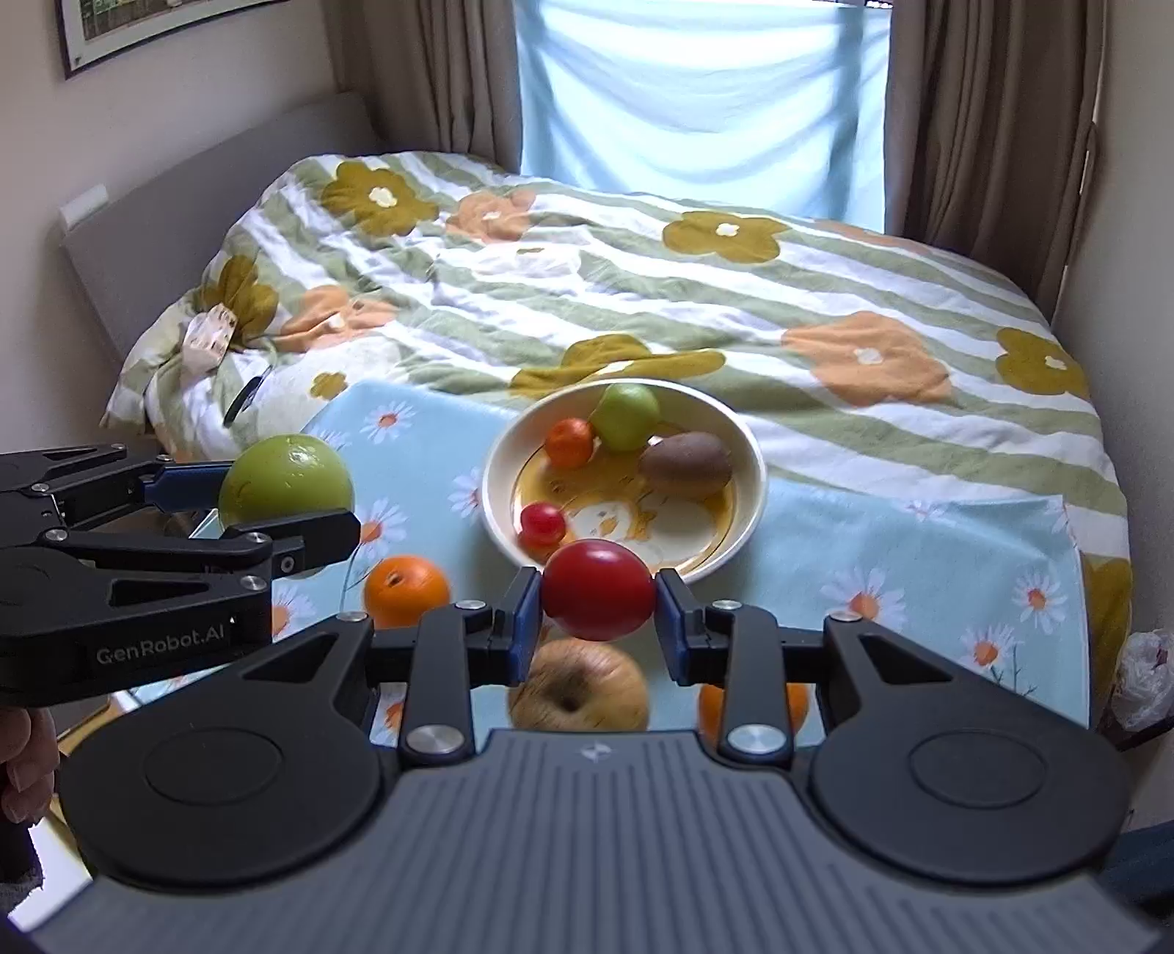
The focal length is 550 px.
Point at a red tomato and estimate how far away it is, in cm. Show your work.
Position in the image: (596, 588)
Edges: (598, 539), (598, 641)
Apparent span = 641 - 539 = 102 px
True span ≈ 2.6 cm
Depth = focal length · true span / apparent span = 550 · 2.6 / 102 = 14.0 cm
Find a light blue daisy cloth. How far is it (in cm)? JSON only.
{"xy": [980, 581], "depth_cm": 31.5}
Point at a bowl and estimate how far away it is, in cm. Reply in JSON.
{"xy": [687, 409], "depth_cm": 42.7}
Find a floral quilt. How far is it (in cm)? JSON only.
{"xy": [890, 369], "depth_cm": 75.6}
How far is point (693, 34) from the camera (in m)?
1.170
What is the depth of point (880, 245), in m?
1.047
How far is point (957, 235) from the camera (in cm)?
112.5
